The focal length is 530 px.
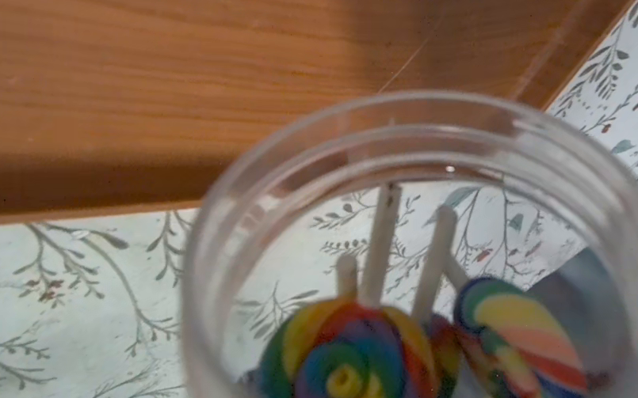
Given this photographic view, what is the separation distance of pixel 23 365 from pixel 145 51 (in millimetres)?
131

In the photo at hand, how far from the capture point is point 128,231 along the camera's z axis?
174 mm

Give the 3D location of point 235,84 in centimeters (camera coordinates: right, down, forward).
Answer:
(-1.9, -2.7, 13.4)

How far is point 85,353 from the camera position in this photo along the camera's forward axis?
0.714ft

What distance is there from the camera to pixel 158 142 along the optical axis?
0.466 ft

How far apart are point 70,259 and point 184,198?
0.038 meters

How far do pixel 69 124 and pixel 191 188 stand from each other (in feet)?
0.132

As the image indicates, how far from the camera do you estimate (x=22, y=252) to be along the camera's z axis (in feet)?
0.537

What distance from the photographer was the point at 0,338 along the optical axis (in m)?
0.191

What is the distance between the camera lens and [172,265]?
0.197 metres

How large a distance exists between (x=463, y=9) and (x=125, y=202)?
0.328 feet

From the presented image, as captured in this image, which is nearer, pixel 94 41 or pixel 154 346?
pixel 94 41

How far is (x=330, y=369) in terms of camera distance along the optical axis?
0.081 m

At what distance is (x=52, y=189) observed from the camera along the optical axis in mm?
142

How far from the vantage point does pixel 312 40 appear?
131 millimetres

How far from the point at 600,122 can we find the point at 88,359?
244 mm

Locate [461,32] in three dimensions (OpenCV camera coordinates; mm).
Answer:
(42, -46, 150)

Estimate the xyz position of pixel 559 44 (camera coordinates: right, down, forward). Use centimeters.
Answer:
(8.6, -5.1, 17.4)

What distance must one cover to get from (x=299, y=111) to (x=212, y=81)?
0.091ft
